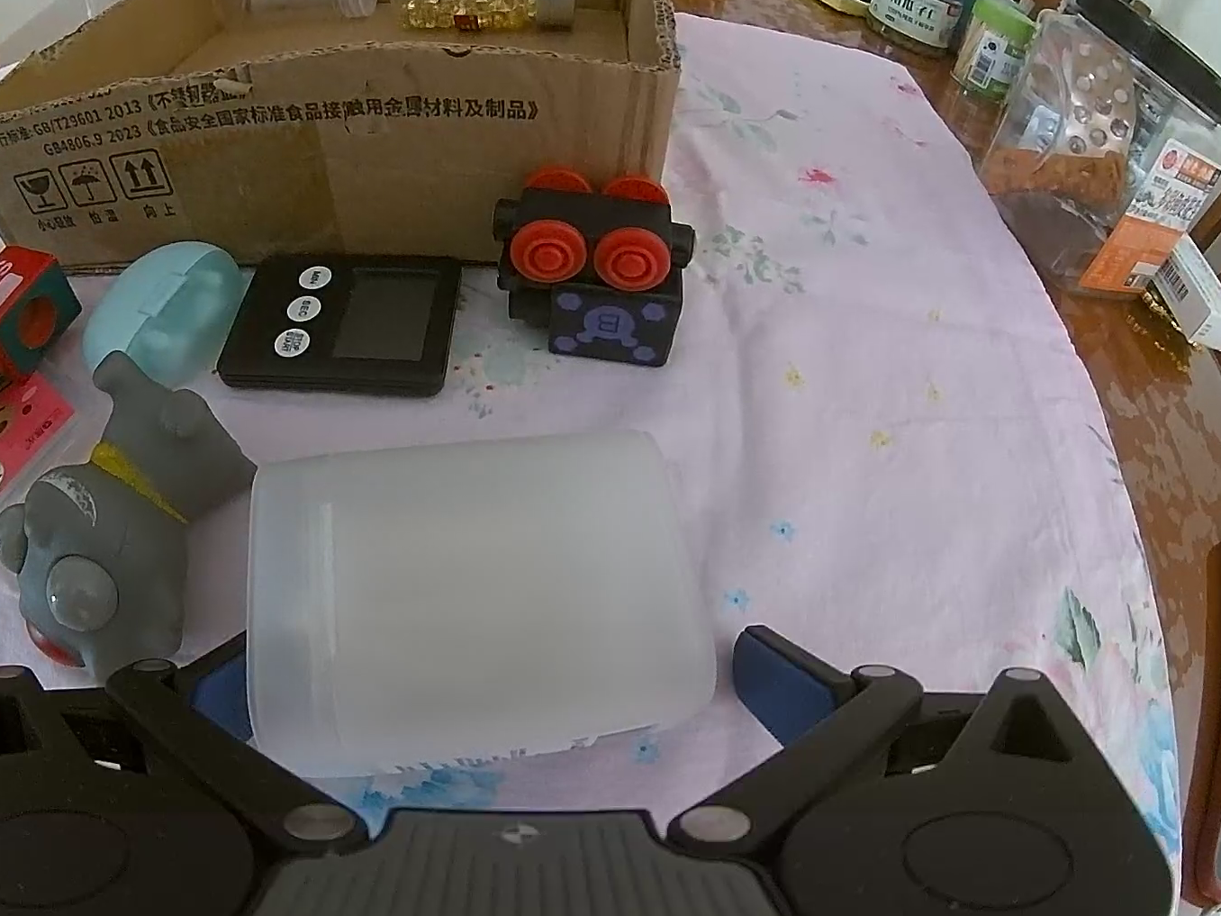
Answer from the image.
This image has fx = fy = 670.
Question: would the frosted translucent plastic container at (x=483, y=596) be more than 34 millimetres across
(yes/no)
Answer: yes

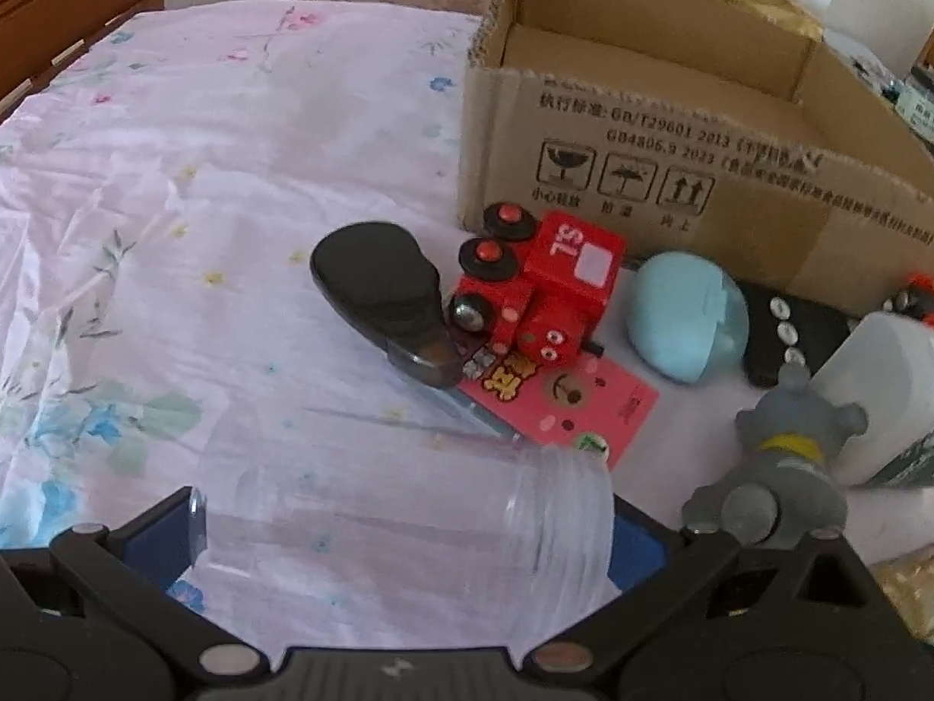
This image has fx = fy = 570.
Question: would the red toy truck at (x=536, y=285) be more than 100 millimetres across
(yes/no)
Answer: no

